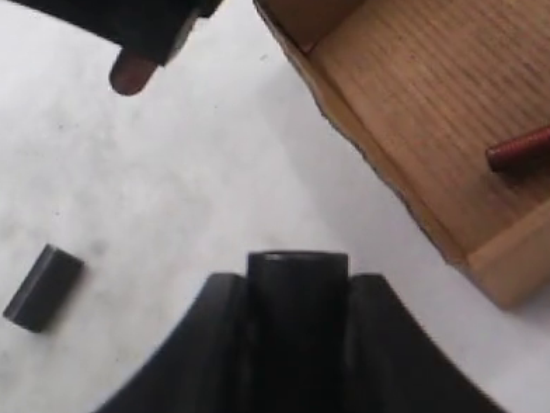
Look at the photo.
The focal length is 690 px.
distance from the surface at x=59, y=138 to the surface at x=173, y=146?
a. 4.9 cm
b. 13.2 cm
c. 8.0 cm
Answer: c
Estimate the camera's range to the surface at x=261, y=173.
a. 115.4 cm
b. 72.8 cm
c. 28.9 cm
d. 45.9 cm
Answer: c
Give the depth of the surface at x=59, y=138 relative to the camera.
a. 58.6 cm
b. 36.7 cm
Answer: b
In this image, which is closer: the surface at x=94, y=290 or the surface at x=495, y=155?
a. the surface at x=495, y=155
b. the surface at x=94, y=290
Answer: a
